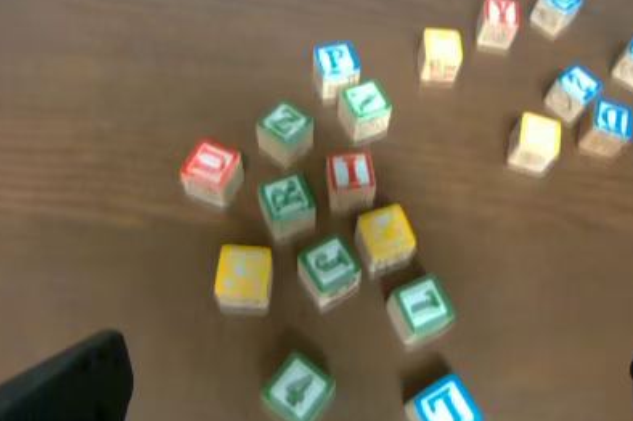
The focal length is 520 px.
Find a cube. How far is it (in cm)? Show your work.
Pixel: (211, 169)
Endpoints: (185, 163), (239, 183)
Size in pixels = sqrt((239 - 185)^2 + (183 - 163)^2) = 58 px
Actual size: about 3.8 cm
Depth = focal length * actual size / size in pixels = 520 * 3.8 / 58 = 34.1 cm
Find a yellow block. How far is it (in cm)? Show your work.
Pixel: (243, 264)
Endpoints: (218, 272), (271, 277)
Size in pixels = sqrt((271 - 218)^2 + (277 - 272)^2) = 53 px
Actual size: about 3.1 cm
Depth = focal length * actual size / size in pixels = 520 * 3.1 / 53 = 30.4 cm
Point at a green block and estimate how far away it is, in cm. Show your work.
Pixel: (286, 198)
Endpoints: (265, 207), (309, 191)
Size in pixels = sqrt((309 - 265)^2 + (207 - 191)^2) = 47 px
Actual size: about 3.0 cm
Depth = focal length * actual size / size in pixels = 520 * 3.0 / 47 = 33.2 cm
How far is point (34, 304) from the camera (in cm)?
31.6
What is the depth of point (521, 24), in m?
0.49
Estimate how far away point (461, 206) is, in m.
0.39
